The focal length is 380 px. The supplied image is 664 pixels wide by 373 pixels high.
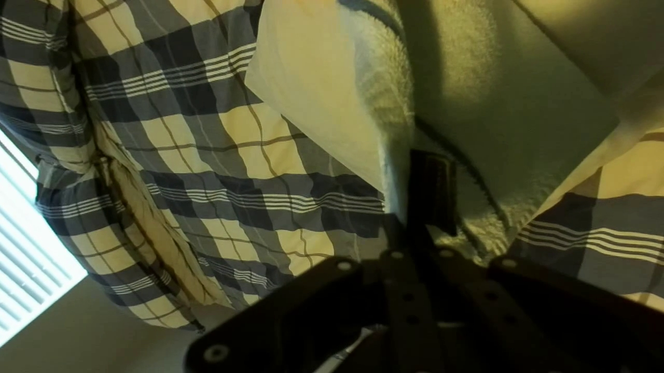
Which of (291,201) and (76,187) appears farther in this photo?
(76,187)

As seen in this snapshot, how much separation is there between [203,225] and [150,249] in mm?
286

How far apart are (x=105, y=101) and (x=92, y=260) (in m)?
0.54

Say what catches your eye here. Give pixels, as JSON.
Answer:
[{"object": "towel", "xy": [487, 99]}]

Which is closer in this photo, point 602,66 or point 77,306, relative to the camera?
point 602,66

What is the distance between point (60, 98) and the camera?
2.925 feet

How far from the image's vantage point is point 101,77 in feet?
2.96

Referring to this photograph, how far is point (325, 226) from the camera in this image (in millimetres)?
768

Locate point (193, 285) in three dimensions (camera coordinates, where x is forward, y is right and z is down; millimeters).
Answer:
(1320, -488, 334)

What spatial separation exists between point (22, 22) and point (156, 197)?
1.774 feet

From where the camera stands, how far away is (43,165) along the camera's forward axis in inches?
50.39

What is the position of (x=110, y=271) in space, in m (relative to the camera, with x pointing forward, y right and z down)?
(1.198, -0.705, 0.259)

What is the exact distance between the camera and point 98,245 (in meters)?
1.16

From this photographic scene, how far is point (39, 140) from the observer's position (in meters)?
0.99

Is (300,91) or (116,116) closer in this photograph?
(300,91)

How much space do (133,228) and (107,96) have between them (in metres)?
0.44

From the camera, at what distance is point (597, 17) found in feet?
0.86

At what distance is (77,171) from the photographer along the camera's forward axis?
112.5 cm
